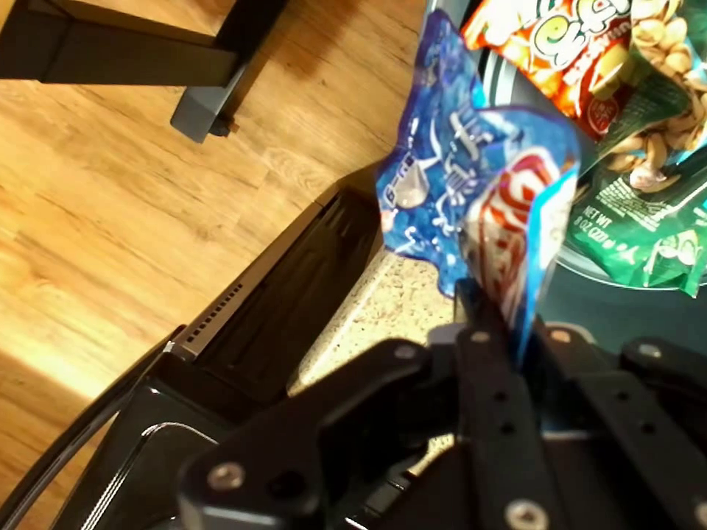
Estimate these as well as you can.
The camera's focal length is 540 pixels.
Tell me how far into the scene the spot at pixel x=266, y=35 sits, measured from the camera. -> 1.12 metres.
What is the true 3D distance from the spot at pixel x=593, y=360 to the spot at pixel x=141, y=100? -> 1.33 metres.
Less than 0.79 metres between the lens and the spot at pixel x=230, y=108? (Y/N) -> N.
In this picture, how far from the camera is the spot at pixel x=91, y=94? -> 1.28 metres.
